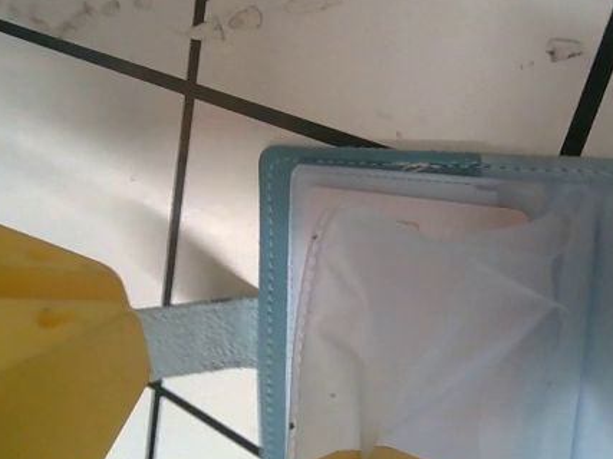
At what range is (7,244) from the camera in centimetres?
9.9

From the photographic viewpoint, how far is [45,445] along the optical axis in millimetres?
74

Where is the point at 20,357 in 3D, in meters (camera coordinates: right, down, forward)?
(-0.035, 0.016, 0.071)

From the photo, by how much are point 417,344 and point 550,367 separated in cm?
3.0

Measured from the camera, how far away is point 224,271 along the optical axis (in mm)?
166

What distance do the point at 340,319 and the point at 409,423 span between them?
31 millimetres

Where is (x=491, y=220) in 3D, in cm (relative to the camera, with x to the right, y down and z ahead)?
(3.9, -0.2, 11.8)

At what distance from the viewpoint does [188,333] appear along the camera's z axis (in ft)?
0.551

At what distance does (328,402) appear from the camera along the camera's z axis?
0.147 m

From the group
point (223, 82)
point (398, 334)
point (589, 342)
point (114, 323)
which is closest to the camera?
point (114, 323)

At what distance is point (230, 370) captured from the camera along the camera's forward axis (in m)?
0.172

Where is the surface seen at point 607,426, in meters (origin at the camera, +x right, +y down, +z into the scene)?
(0.062, 0.041, 0.109)

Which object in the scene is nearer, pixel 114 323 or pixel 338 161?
pixel 114 323

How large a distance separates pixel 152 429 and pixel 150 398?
0.013m

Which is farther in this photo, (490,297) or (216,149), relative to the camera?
(216,149)

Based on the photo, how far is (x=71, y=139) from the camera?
0.193 m

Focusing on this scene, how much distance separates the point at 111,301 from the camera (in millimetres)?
97

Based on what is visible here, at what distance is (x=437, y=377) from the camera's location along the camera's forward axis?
0.128m

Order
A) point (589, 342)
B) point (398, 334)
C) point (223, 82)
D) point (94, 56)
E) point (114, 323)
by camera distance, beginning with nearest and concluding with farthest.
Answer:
1. point (114, 323)
2. point (589, 342)
3. point (398, 334)
4. point (223, 82)
5. point (94, 56)

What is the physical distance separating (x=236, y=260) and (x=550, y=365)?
0.290ft

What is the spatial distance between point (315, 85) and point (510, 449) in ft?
0.314

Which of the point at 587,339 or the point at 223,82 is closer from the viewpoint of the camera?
the point at 587,339

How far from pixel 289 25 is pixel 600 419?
11.3cm
